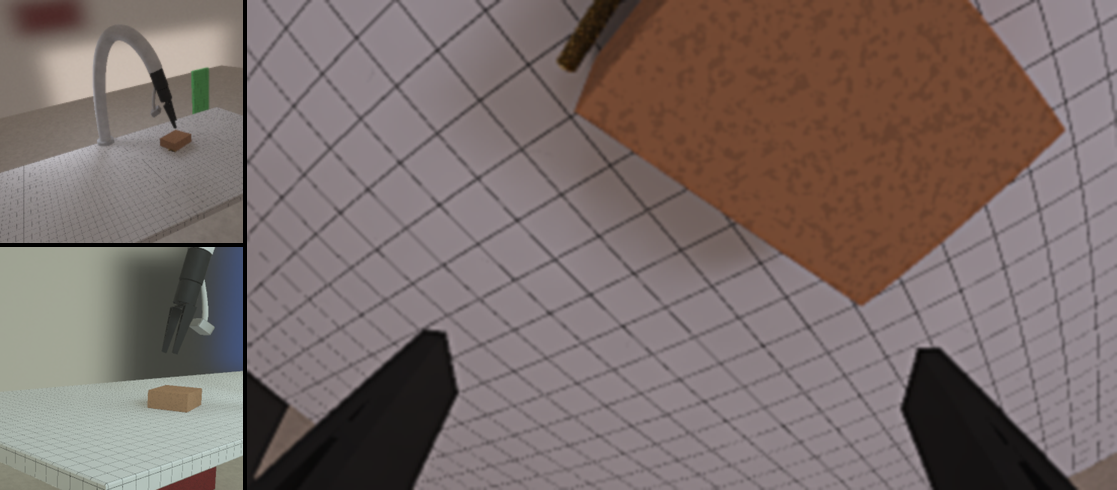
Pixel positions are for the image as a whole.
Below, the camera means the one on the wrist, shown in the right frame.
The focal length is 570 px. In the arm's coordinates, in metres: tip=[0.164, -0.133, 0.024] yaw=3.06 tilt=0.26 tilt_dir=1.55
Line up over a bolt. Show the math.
Bolt: pixel (599, 13)
Where the gripper would land: (683, 133)
Error right in the image ≈ -0.026 m
Error up in the image ≈ 0.024 m
Image right, in the arm's axes = (cos(yaw), sin(yaw)) = (cos(3.06), sin(3.06)) = (-0.997, 0.082)
Image up, in the arm's axes = (-sin(yaw), cos(yaw)) = (-0.082, -0.997)
Move = error right * image right + error up * image up = -0.026 * (-0.997, 0.082) + 0.024 * (-0.082, -0.997) = (0.024, -0.026) m
Goal = tip + move = (0.164, -0.133) + (0.024, -0.026) = (0.188, -0.159) m
Distance to move = sqrt(0.024^2 + (-0.026)^2) = 0.035 m
Lined up before the move (within 0.02 m)? 0.035 >= 0.02, so no
